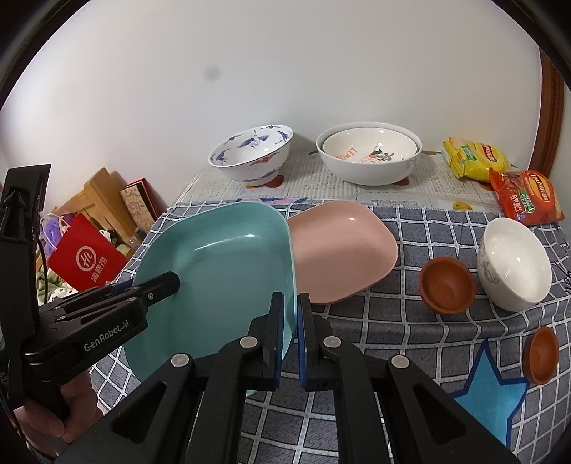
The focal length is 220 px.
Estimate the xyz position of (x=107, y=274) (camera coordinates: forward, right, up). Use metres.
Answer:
(0.584, -0.659, -0.112)

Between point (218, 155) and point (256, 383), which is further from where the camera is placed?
point (218, 155)

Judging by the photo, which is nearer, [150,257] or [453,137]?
[150,257]

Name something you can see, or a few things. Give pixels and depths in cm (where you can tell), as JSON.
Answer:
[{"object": "small white bowl", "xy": [514, 262]}, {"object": "pink plate", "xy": [342, 250], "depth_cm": 28.0}]

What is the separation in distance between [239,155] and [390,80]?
14.97 inches

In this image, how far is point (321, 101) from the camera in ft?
1.32

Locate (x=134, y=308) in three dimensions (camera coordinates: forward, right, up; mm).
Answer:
(94, -85, -35)

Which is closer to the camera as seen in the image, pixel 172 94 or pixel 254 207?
pixel 254 207

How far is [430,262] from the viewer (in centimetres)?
21.2

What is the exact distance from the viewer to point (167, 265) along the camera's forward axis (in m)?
0.18

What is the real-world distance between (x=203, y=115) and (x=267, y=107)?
176 millimetres

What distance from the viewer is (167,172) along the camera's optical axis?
2.056 ft

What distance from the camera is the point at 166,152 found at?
0.57 meters

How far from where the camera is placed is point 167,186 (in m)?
0.67

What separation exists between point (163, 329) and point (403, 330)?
214mm

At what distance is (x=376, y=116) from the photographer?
0.40 m

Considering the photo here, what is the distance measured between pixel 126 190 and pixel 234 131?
1.690 ft

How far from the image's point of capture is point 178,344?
0.457ft
